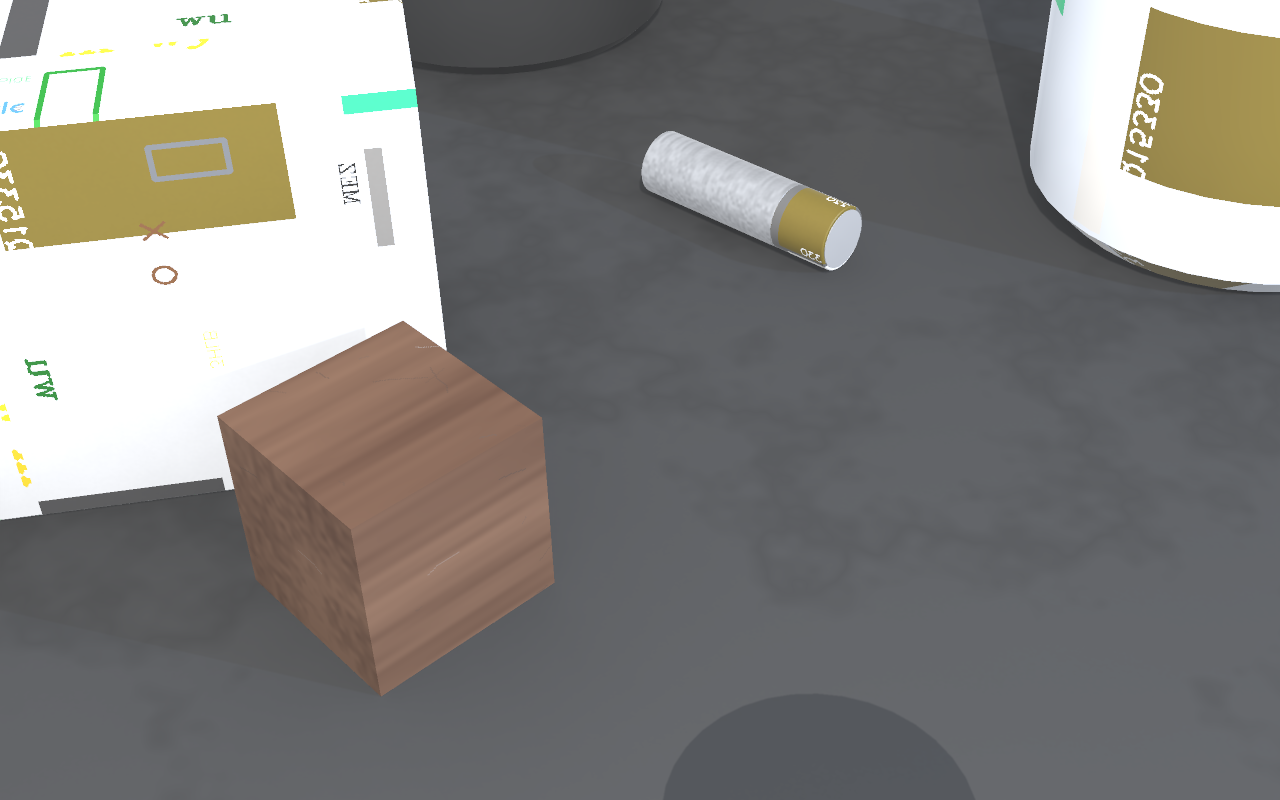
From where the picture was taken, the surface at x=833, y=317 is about 33.1 cm away.
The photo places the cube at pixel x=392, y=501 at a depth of 23.8 cm.
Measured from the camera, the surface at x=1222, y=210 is 31.9 cm away.
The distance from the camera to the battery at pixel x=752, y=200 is 34.5 cm.
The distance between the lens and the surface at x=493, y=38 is 40.6 cm.
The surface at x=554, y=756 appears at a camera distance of 24.6 cm.
